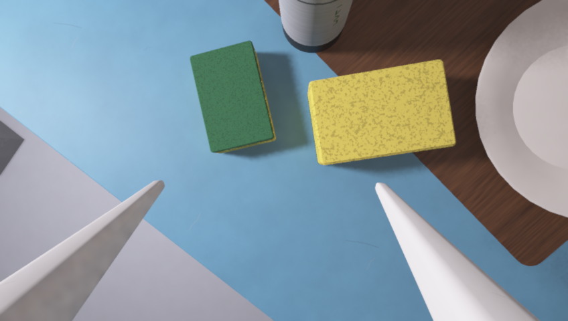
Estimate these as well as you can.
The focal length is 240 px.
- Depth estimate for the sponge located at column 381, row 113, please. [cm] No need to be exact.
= 20
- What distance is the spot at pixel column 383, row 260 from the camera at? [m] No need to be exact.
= 0.24
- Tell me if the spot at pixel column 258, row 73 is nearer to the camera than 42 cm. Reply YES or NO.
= YES.
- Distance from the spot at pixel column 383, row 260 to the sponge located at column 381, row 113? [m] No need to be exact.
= 0.15
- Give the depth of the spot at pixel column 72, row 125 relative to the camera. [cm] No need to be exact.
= 26
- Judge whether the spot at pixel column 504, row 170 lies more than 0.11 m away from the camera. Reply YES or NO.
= YES.
